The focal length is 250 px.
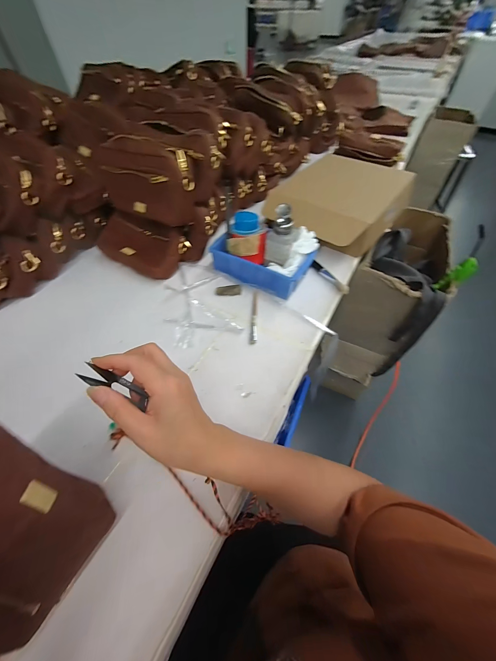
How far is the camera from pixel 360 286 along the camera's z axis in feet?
2.637

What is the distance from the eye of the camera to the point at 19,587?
0.205 m

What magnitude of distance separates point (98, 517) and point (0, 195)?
21.72 inches

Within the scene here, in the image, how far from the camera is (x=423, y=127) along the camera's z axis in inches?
63.38

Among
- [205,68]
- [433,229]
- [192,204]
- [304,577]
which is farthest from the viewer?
[205,68]

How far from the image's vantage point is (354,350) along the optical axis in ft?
2.926

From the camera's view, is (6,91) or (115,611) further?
(6,91)

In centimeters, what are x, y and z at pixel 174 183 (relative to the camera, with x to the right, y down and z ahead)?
(-13.3, -26.9, 45.5)

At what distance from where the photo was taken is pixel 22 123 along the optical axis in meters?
0.588

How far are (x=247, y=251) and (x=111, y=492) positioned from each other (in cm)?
44.7

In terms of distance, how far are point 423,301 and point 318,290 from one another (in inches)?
12.28

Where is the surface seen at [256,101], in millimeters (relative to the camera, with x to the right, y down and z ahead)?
(25, -656, 715)

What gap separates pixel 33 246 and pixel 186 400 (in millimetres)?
527

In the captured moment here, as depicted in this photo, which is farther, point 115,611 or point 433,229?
point 433,229

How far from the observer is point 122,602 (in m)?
0.258

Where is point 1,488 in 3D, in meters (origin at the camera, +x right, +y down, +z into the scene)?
(-0.190, 0.122, 0.193)

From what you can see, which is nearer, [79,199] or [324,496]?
[324,496]

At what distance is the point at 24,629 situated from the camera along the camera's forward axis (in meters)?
0.212

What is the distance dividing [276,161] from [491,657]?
91.4 centimetres

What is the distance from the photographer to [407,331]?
2.389 feet

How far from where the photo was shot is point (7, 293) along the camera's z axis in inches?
19.33

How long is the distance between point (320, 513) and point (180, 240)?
519 millimetres

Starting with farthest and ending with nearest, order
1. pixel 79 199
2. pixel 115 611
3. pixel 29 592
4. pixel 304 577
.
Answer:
pixel 79 199
pixel 304 577
pixel 115 611
pixel 29 592
